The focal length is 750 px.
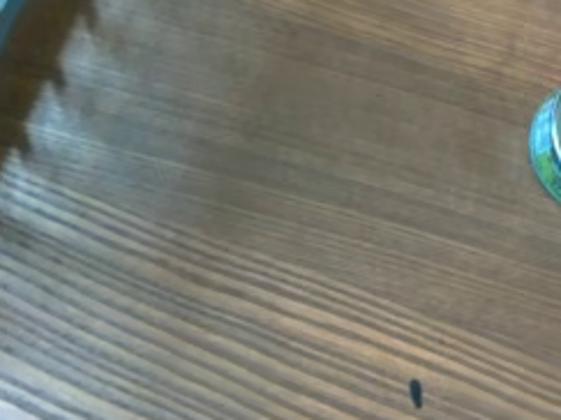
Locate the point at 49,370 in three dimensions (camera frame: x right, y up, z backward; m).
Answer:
(-0.104, -0.072, -0.349)

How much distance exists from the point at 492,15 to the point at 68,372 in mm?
273

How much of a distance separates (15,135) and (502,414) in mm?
266

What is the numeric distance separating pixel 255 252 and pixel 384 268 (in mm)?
62

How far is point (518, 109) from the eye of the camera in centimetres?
37.3

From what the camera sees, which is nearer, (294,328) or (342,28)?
(294,328)

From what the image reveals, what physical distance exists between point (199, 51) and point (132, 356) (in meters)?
0.15

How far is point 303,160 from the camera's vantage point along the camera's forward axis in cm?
36.6

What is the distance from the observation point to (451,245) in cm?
36.2

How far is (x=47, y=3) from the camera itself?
0.38 metres

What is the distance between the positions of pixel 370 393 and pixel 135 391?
0.11m

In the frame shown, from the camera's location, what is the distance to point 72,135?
365mm

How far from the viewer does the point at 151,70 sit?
14.61 inches

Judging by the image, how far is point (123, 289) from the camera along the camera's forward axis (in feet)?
1.16

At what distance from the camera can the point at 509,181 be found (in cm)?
36.7

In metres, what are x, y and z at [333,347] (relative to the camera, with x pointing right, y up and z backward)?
(0.025, -0.063, -0.353)

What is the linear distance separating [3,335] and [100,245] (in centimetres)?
5.9

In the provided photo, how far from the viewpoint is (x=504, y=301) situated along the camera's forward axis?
0.36 m

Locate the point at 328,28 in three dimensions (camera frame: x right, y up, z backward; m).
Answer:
(0.025, 0.093, -0.377)
